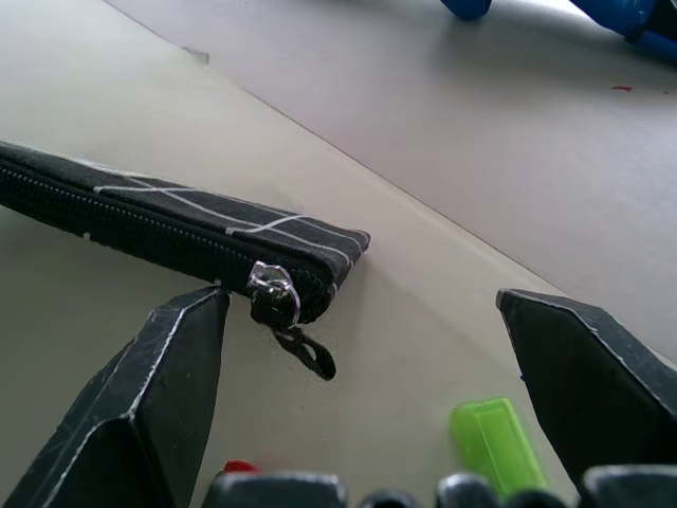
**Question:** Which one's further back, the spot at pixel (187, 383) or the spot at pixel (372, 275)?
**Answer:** The spot at pixel (372, 275) is more distant.

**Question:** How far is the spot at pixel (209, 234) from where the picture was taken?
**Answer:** The spot at pixel (209, 234) sits about 10.7 cm away.

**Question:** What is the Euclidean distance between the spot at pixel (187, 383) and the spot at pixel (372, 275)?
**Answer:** Somewhere around 14.4 cm.

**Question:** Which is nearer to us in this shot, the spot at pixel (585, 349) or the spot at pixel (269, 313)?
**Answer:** Looks like the spot at pixel (585, 349).

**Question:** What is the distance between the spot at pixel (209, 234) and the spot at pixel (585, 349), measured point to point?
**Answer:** Straight line: 8.6 cm.

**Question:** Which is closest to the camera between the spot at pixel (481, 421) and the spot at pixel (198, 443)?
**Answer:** Should be the spot at pixel (198, 443).

